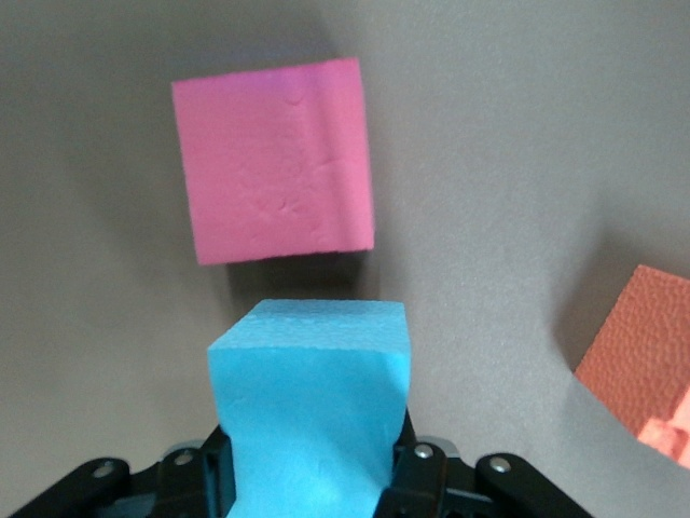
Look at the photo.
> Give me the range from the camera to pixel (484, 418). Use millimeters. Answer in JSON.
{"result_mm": 204}
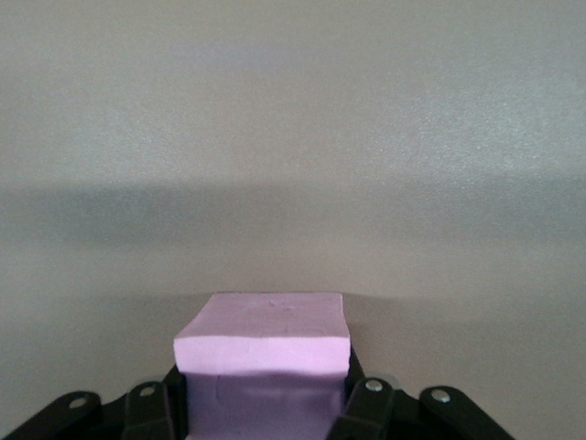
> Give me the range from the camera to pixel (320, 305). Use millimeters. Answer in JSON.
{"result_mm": 151}
